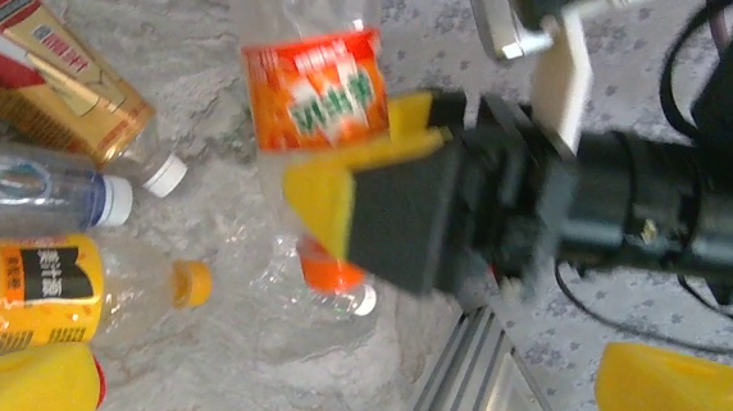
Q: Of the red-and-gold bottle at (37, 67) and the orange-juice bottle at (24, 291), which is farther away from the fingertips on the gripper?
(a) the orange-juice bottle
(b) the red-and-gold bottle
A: b
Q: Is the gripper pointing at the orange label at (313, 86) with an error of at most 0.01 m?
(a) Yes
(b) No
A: b
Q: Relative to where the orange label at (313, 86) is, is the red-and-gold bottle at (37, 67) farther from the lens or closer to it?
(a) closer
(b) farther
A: b
